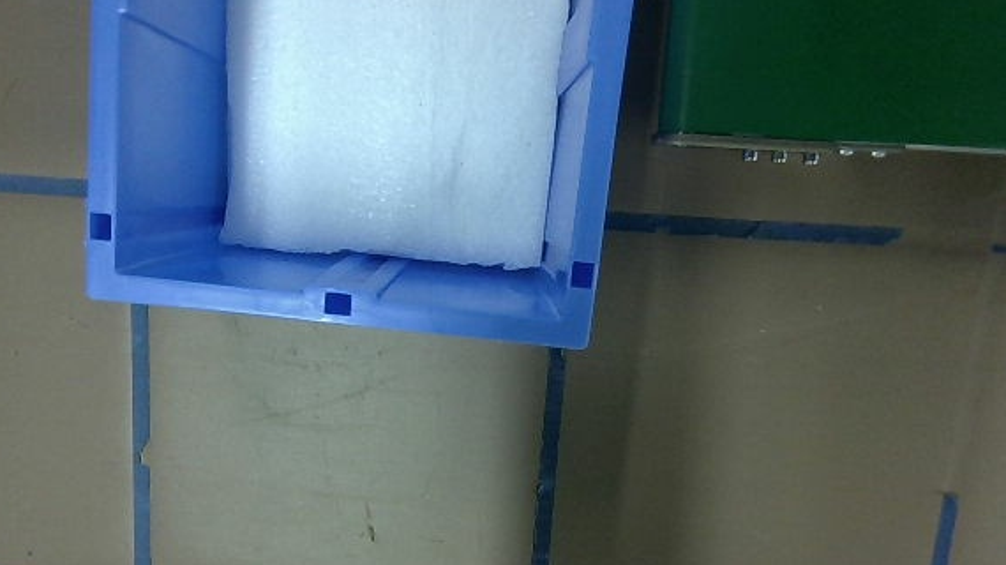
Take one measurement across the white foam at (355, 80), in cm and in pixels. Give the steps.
Real size ≈ 16.1 cm
Opposite edges: (229, 70), (554, 96)
Size in pixels = √((554 - 229)² + (96 - 70)²) = 326 px
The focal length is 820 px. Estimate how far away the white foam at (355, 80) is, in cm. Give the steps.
Distance = focal length · real size / size in pixels = 820 · 16.1 / 326 = 40.5 cm
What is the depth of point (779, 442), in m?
0.474
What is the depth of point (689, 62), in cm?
36.6
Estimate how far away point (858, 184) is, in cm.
44.7
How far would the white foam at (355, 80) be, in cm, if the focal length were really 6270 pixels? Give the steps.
Distance = focal length · real size / size in pixels = 6270 · 16.1 / 326 = 309.7 cm
